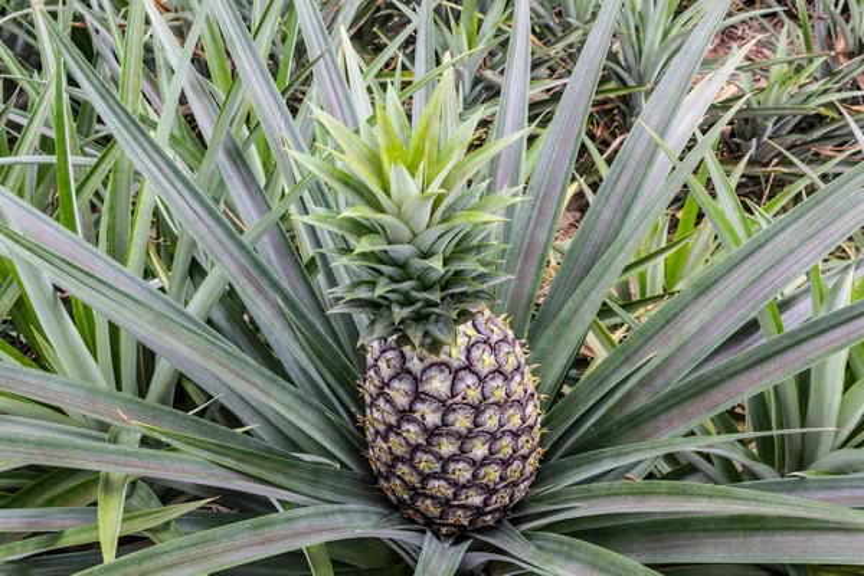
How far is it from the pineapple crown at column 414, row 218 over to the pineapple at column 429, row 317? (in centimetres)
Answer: 7 centimetres
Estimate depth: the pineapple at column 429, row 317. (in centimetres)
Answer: 72 centimetres
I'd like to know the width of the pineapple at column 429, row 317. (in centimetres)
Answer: 11 centimetres
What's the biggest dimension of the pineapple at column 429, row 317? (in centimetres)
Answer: 30 centimetres
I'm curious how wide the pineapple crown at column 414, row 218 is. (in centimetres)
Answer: 17 centimetres
